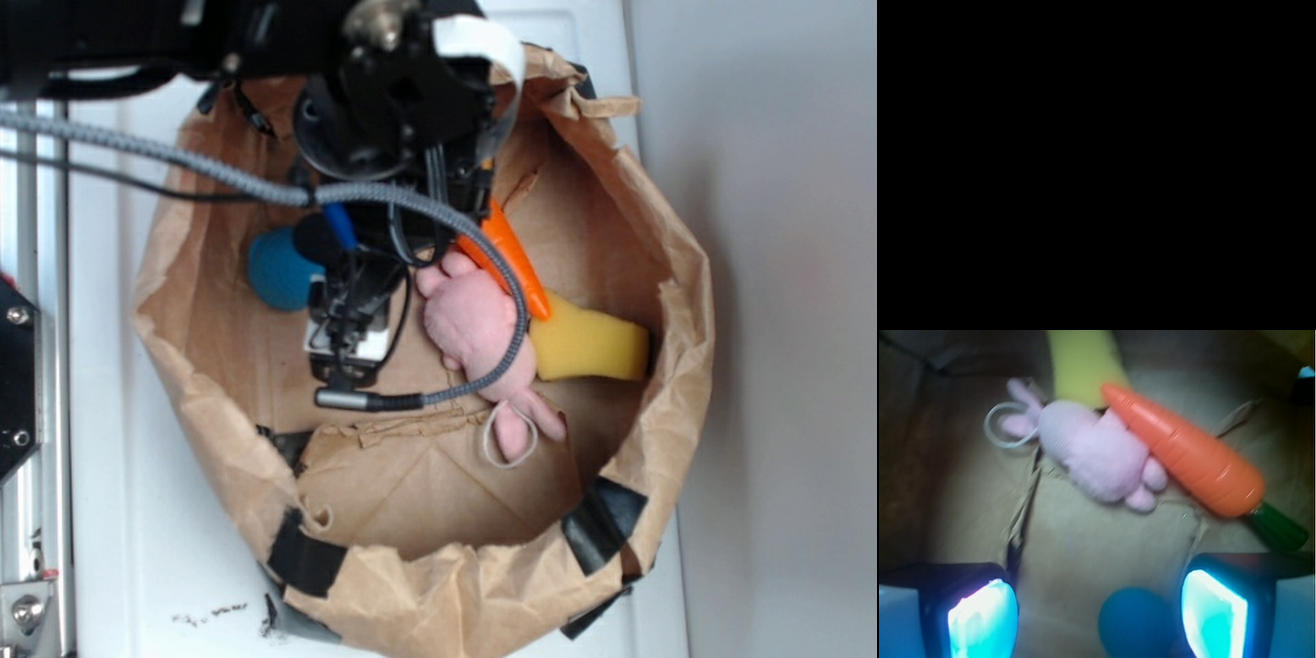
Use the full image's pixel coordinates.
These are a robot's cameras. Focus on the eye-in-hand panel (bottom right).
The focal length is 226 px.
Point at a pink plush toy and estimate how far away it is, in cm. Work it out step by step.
Position in the image: (1094, 456)
Endpoints: (1064, 466), (1106, 412)
Apparent size = sqrt((1106 - 1064)**2 + (466 - 412)**2) = 68 px
True size ~ 3.6 cm
Depth = focal length * true size / apparent size = 226 * 3.6 / 68 = 12.0 cm
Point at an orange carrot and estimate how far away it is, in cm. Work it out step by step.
Position in the image: (1183, 459)
Endpoints: (1103, 385), (1256, 507)
Apparent size = sqrt((1256 - 1103)**2 + (507 - 385)**2) = 196 px
True size ~ 9.5 cm
Depth = focal length * true size / apparent size = 226 * 9.5 / 196 = 11.0 cm
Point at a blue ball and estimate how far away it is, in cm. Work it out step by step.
Position in the image: (1136, 622)
Endpoints: (1098, 622), (1173, 622)
Apparent size = 1173 - 1098 = 75 px
True size ~ 3.9 cm
Depth = focal length * true size / apparent size = 226 * 3.9 / 75 = 11.8 cm
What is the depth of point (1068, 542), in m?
0.146
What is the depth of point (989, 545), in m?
0.155
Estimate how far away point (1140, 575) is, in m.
0.138
